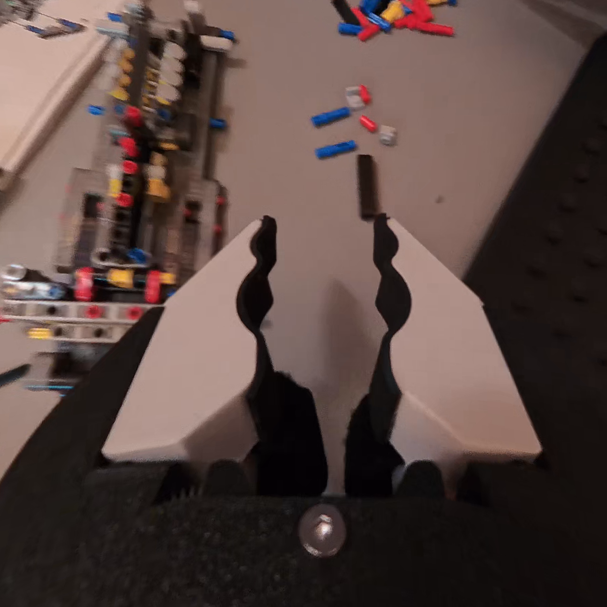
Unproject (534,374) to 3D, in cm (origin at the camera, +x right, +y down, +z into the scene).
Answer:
(4.7, 1.4, 7.5)

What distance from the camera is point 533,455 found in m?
0.063

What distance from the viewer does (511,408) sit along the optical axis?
69mm

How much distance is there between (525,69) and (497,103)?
38mm

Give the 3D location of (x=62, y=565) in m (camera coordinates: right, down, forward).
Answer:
(-0.031, 0.033, 0.056)

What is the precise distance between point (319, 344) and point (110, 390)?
4.98 inches

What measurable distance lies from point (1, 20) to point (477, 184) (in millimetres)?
294

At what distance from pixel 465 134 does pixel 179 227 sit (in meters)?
0.179

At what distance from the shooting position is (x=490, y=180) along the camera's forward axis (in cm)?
21.5

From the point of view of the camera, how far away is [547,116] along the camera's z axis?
0.224 meters

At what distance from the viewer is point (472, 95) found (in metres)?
0.225

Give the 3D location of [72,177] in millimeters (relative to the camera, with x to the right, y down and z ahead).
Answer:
(-114, -66, 194)

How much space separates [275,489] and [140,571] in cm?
14.2

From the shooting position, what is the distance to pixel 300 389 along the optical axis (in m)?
0.191

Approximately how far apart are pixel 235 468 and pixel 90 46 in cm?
26.0

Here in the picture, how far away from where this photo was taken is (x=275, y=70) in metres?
0.222

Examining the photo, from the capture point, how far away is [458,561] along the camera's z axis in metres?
0.049

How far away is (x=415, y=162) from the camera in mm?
215
